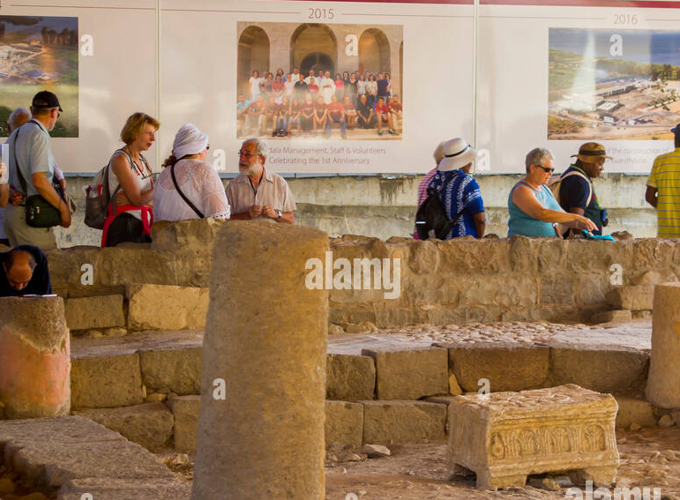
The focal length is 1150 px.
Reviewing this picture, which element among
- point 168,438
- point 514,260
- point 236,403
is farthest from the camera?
point 514,260

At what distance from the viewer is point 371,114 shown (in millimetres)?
12328

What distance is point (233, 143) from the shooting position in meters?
12.1

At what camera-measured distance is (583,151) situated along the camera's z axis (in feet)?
36.1

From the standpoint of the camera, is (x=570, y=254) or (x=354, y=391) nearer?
(x=354, y=391)

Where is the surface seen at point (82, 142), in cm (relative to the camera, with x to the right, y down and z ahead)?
(-263, -109, 1185)

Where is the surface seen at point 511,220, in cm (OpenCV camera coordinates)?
(166, -29, 1110)

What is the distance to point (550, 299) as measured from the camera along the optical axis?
1090cm

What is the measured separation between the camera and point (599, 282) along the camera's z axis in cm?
1098

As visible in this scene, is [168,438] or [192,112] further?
[192,112]

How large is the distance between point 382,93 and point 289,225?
26.9ft

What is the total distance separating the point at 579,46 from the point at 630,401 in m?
5.02

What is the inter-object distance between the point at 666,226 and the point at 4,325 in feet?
22.4

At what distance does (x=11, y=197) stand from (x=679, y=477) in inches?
220

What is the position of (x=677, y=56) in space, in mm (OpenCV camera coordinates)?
(3731, -2129, 12807)

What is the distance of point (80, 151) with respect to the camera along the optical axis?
1187cm

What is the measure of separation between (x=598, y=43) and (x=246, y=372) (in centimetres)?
946

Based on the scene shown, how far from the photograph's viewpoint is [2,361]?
759 centimetres

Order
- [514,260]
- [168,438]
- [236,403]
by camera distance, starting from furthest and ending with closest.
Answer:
1. [514,260]
2. [168,438]
3. [236,403]

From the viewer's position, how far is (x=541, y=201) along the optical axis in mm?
10876

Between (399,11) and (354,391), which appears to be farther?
(399,11)

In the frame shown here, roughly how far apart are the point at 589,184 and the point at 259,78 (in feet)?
11.8

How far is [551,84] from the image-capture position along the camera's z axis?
12569 mm
